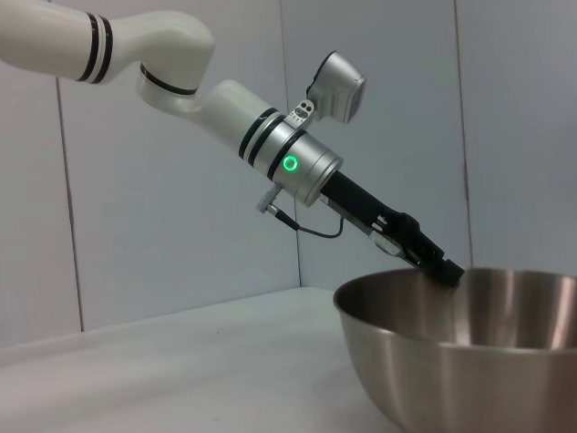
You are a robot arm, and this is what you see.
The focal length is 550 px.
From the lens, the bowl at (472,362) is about 30.7 cm away.
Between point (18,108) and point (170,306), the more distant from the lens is point (170,306).
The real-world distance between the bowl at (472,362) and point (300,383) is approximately 25.1 cm.
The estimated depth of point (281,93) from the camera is 101.2 cm.
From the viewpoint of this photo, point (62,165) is 80.1 cm away.
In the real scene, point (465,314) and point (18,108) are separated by 64.0 cm, point to point.
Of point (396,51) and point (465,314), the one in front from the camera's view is point (465,314).
